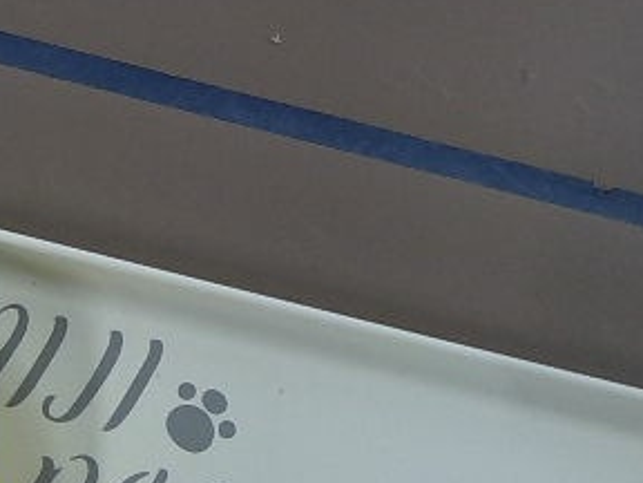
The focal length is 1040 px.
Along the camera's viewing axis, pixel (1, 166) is 30.1 centimetres out.
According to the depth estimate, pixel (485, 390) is 31.5 centimetres from the camera.
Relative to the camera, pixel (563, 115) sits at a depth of 32.9 centimetres.
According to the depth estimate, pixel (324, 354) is 30.9 centimetres from the camera.
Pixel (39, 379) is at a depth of 29.6 centimetres.
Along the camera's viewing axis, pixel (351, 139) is 31.8 centimetres out.
